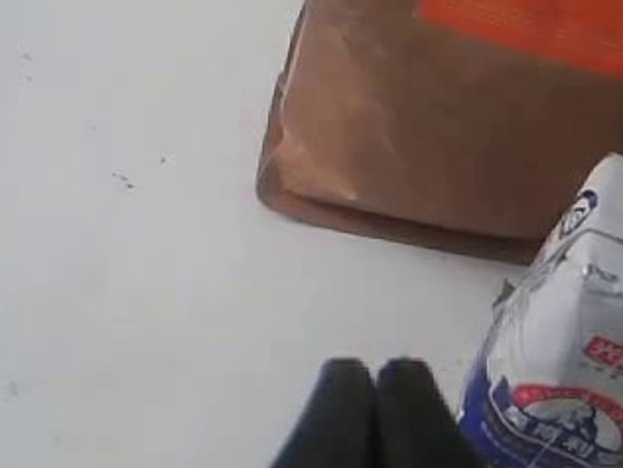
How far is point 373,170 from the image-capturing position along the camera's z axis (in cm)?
30.3

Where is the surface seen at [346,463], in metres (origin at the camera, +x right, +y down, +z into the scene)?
(0.003, 0.021, 0.092)

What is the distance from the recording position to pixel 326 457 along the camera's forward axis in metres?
0.092

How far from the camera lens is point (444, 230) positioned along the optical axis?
33.4cm

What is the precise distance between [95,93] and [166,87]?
0.082ft

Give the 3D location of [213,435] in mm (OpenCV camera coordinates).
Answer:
(-27, 56, 278)

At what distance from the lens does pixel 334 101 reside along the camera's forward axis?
285mm

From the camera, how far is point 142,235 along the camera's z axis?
0.313m

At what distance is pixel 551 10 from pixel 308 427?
18.4 centimetres

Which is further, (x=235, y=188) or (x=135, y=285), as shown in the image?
(x=235, y=188)

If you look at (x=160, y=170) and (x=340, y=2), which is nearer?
(x=340, y=2)

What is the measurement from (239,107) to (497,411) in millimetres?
151

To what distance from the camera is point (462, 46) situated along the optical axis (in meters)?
0.261

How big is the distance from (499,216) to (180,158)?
0.110m

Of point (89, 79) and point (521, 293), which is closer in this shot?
point (521, 293)

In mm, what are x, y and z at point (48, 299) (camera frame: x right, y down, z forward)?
(-77, 19, 294)

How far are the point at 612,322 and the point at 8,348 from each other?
16.7 centimetres

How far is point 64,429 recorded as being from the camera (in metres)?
0.272

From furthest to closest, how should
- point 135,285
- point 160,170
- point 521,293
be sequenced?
point 160,170, point 135,285, point 521,293

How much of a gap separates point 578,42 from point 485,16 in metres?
0.026

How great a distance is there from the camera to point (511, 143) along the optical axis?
284 mm

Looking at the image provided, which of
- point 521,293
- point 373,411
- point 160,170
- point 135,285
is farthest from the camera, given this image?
point 160,170

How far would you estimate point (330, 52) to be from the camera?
0.272 metres
